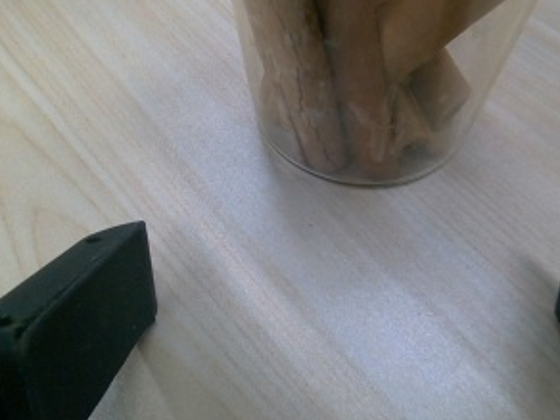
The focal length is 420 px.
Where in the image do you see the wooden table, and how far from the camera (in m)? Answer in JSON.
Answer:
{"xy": [56, 106], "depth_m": 0.131}

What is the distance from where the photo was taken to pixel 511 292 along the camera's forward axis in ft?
0.306

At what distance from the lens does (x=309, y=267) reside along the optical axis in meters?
0.100

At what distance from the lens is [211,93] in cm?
12.9

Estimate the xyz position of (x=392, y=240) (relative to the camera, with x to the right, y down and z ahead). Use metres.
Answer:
(0.028, 0.008, 0.102)

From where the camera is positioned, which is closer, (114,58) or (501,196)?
(501,196)

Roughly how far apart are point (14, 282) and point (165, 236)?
37mm

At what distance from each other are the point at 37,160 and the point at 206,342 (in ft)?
0.237

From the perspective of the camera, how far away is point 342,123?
0.302 ft

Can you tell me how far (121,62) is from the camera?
0.451ft

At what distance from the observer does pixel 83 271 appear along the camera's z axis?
2.58 inches

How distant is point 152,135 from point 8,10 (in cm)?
8.1

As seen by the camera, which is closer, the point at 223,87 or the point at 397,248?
the point at 397,248

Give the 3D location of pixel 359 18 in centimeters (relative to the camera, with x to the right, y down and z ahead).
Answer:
(1.4, -3.4, 7.3)

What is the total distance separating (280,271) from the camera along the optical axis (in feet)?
0.330

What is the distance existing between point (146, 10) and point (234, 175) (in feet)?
0.251

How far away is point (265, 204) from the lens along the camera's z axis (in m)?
0.109

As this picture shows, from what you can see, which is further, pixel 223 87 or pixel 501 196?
pixel 223 87
